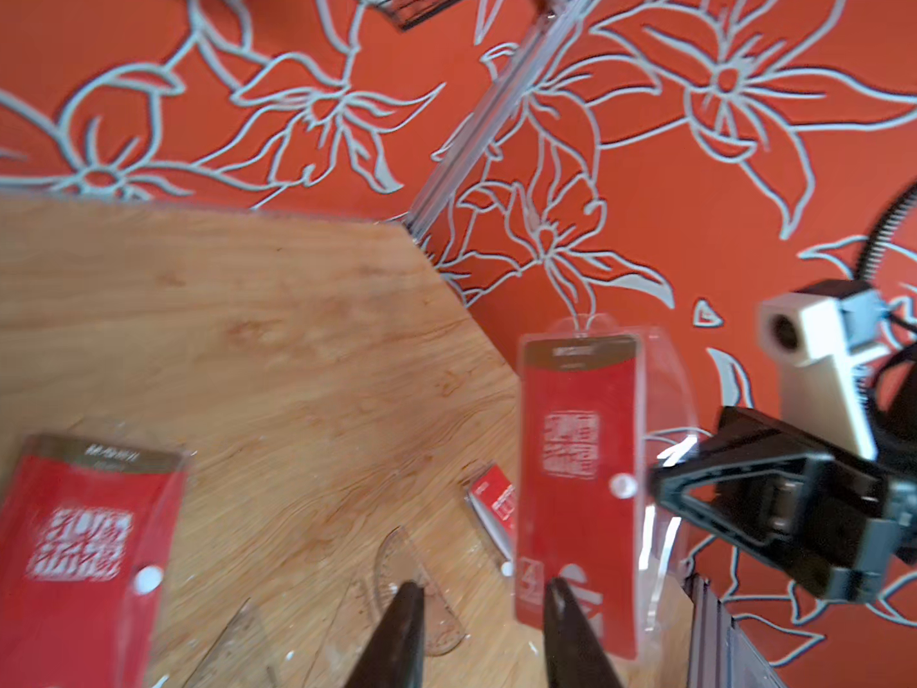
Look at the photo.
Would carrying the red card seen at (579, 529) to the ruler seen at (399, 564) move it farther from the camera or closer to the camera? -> Farther.
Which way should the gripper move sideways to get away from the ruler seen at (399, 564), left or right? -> Right.
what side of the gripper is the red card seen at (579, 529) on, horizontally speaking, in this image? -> Right.
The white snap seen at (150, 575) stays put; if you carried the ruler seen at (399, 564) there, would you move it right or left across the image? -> Left.
